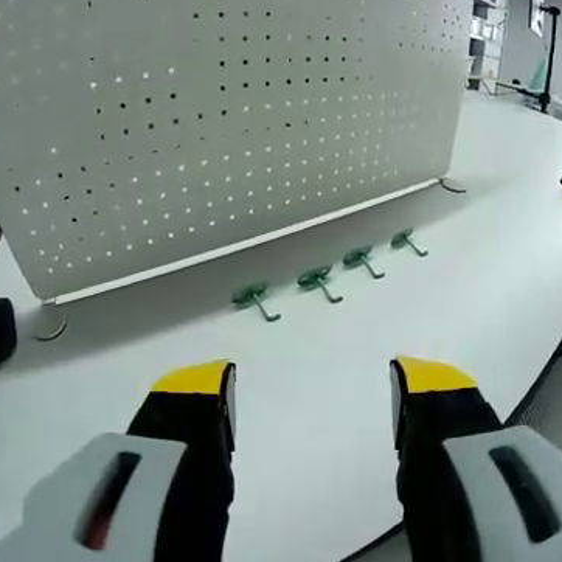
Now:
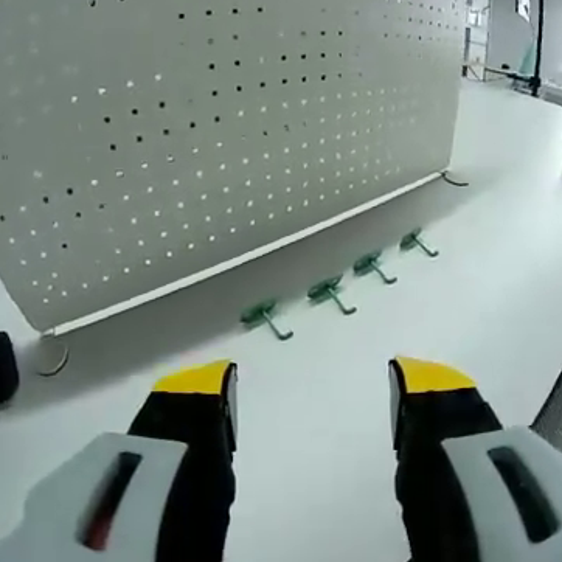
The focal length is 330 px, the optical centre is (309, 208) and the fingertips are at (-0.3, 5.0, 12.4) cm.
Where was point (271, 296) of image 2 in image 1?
[262, 281]
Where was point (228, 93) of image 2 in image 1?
[236, 90]
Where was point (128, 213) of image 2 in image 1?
[134, 194]
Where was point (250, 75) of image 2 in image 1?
[257, 73]
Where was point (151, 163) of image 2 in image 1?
[159, 149]
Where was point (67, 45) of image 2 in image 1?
[89, 36]
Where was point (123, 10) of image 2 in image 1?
[142, 6]
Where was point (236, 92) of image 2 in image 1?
[243, 89]
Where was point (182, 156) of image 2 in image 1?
[189, 144]
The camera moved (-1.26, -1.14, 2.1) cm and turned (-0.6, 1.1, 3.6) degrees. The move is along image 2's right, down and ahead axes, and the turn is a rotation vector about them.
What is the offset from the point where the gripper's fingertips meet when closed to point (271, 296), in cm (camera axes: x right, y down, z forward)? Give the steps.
Same point in image 1: (262, 281)
Lens distortion: too large to triangulate
Estimated depth ≈ 34.4 cm
Right of the camera ≈ -4.1 cm
Down from the camera ≈ 9.5 cm
From the fingertips = (right, down, depth) - fingertips = (-4.1, 9.5, 34.4) - (-0.3, 5.0, 12.4) = (-3.8, 4.5, 22.0) cm
Between the fingers? no
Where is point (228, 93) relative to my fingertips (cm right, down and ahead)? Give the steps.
Same point in image 1: (236, 90)
Lens distortion: small
Without the rotation = (236, 90) rotated by (0.6, -1.1, -3.6) degrees = (222, 91)
Disparity in x = 222 - 228 = -6 px, too small to triangulate
Estimated depth ≈ 29.3 cm
Right of the camera ≈ -7.7 cm
Down from the camera ≈ -10.9 cm
From the fingertips = (right, down, depth) - fingertips = (-7.7, -10.9, 29.3) - (-0.3, 5.0, 12.4) = (-7.4, -15.9, 16.9) cm
Between the fingers? no
